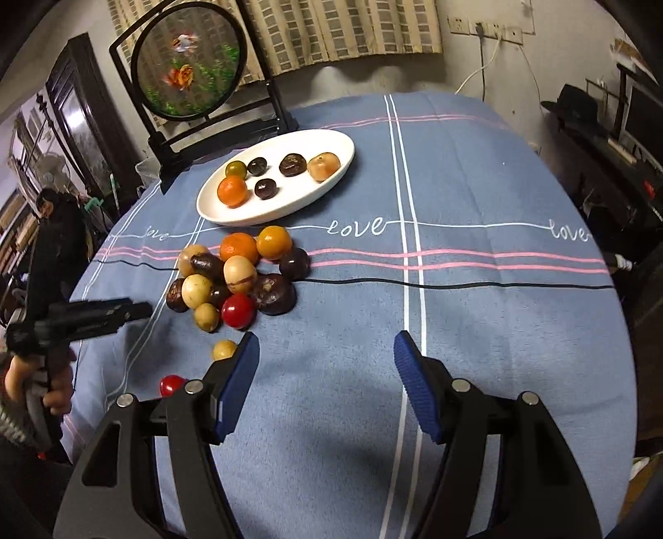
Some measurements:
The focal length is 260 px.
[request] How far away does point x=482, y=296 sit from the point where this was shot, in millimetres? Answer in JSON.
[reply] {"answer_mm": 178}
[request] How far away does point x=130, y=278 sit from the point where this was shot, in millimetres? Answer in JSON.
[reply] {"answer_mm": 334}
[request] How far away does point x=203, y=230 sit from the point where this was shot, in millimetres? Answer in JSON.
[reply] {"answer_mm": 354}
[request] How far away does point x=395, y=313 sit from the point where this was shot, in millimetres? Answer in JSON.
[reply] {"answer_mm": 197}
